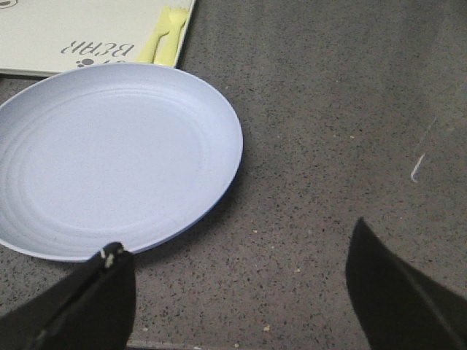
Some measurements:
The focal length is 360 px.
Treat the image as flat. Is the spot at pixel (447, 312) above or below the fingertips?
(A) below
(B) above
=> (A)
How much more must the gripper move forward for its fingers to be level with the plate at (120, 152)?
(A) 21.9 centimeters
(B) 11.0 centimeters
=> (A)
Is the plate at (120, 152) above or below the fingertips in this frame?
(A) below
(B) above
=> (B)
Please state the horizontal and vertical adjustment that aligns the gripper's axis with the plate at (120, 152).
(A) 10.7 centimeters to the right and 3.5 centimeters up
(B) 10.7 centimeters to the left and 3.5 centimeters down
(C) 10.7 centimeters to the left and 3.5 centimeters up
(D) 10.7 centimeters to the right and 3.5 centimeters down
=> (B)
